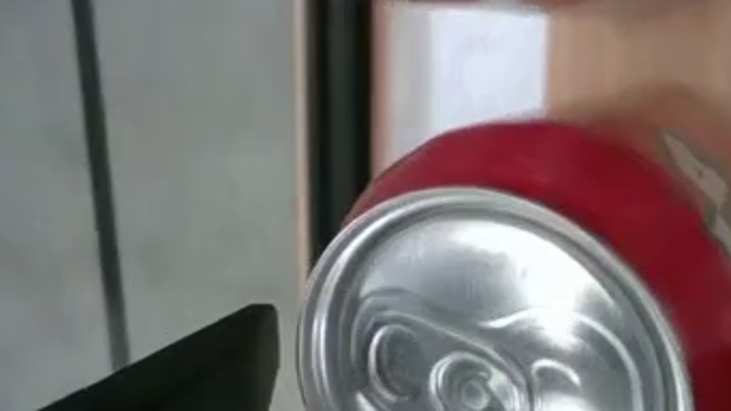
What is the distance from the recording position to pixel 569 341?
0.080 m

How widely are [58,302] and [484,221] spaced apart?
1.871 meters

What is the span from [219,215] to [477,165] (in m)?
1.369

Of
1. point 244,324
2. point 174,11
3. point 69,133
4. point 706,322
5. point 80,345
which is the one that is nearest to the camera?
point 706,322

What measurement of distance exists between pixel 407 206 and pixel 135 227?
155.9 centimetres

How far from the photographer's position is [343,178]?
11.04 inches

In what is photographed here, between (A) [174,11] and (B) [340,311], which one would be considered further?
(A) [174,11]

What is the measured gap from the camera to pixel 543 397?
0.272 feet

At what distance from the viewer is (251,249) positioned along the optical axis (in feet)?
4.580

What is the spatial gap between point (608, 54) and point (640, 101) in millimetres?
16

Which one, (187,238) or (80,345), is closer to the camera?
(187,238)

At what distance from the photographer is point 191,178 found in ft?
4.728

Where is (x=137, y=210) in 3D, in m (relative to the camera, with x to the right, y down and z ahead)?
(-0.481, 0.012, 1.548)

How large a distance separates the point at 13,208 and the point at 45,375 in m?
0.441

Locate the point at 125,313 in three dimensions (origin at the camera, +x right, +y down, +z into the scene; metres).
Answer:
(-0.541, 0.247, 1.646)

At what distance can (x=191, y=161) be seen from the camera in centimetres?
143.1

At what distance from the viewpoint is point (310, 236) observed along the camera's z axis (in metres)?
0.296

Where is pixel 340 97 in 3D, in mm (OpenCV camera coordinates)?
(-9, -42, 272)

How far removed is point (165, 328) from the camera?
158.4cm

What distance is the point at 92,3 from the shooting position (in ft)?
4.883

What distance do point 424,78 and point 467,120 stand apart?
2.4 centimetres

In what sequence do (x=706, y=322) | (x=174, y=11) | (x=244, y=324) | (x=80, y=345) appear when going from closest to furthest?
(x=706, y=322)
(x=244, y=324)
(x=174, y=11)
(x=80, y=345)
